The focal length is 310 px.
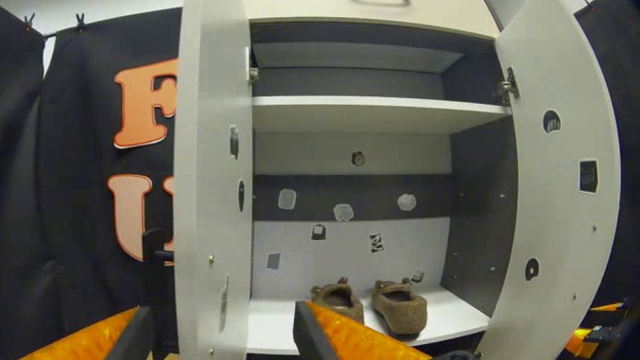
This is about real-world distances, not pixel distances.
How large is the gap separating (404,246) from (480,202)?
234mm

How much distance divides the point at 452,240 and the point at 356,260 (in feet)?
0.881

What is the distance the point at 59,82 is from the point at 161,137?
45.7cm

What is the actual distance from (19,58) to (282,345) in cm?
126.0

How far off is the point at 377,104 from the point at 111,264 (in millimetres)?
912

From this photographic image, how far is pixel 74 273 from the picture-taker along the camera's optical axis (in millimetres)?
682

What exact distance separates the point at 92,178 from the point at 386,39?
0.924 m

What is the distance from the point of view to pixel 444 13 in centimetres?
44.9

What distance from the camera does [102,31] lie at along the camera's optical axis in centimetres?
72.5

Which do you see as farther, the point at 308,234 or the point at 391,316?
the point at 308,234

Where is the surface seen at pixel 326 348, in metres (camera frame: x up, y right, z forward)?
(-0.076, 0.008, 0.106)

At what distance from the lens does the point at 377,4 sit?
1.432 feet

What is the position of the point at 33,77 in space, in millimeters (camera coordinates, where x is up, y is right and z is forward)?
(420, -948, 631)

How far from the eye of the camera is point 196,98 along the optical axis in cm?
17.2

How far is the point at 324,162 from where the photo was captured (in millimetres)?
726

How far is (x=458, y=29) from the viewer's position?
45.8cm

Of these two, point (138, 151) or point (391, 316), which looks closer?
point (391, 316)

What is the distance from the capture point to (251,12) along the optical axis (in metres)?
0.415

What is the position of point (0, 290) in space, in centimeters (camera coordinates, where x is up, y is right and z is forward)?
(-40.3, -87.2, 44.4)

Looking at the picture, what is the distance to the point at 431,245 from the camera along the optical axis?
0.767 meters

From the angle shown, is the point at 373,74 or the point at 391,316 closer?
the point at 391,316
